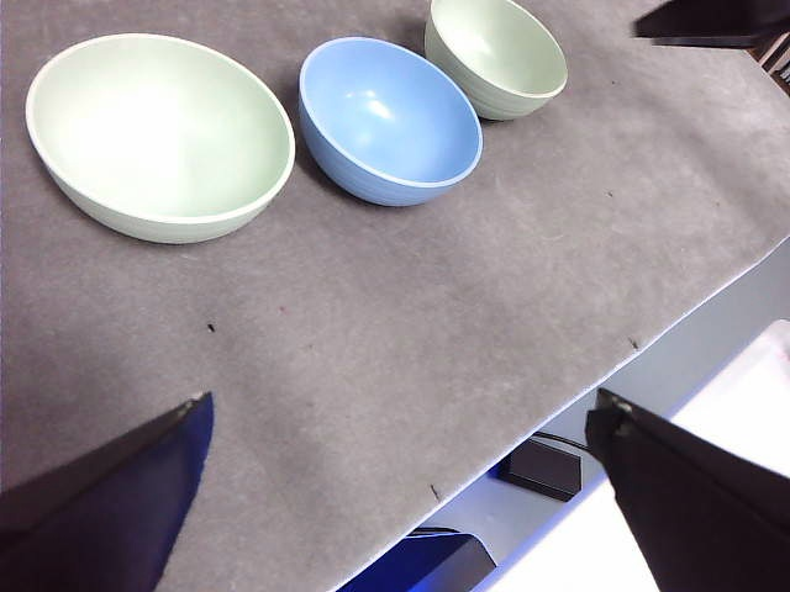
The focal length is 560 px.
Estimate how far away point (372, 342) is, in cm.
35.6
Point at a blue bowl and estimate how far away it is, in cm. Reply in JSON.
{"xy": [390, 128], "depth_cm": 44.8}
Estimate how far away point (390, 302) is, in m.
0.377
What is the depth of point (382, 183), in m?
0.359
